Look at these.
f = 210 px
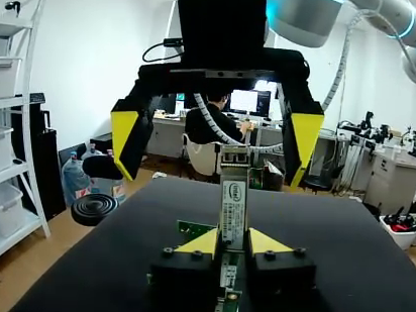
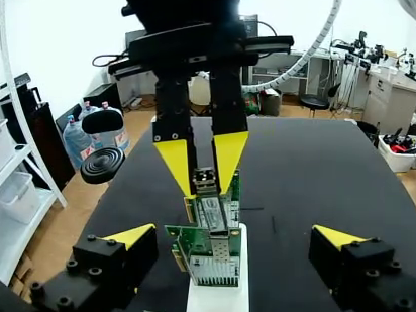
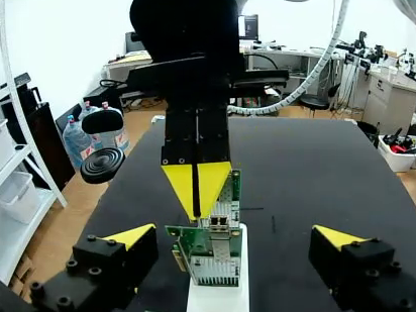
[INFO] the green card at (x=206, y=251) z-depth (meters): 0.2
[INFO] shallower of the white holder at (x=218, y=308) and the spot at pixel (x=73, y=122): white holder at (x=218, y=308)
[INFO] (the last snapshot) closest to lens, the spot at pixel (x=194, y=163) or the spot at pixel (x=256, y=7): spot at pixel (x=194, y=163)
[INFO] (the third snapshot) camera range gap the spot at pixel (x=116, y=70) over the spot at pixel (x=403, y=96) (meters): 1.5
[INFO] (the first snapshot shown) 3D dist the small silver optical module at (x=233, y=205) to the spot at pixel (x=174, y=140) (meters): 3.2
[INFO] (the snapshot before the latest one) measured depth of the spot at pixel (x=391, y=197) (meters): 0.3
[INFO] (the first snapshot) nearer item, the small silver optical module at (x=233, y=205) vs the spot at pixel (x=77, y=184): small silver optical module at (x=233, y=205)
